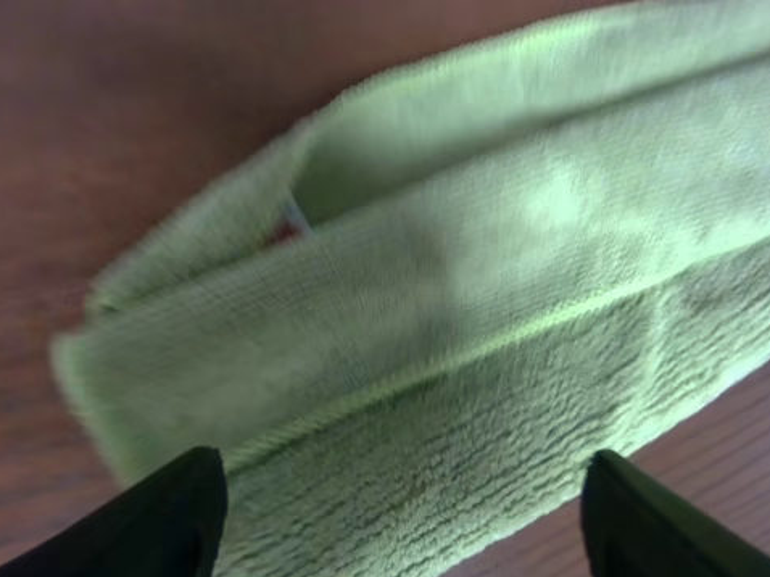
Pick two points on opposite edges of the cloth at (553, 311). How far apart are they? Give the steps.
Real size: about 13.2 cm
Edges: (390, 73), (644, 444)
Size in pixels = sqrt((644 - 390)^2 + (444 - 73)^2) = 450 px
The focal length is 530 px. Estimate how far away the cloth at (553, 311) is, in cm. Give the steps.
Distance from the camera = focal length * real size / size in pixels = 530 * 13.2 / 450 = 15.5 cm
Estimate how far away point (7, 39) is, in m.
0.149
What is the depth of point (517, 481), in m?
0.131
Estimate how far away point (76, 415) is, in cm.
13.4
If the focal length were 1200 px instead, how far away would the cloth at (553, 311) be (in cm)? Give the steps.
Distance from the camera = focal length * real size / size in pixels = 1200 * 13.2 / 450 = 35.2 cm
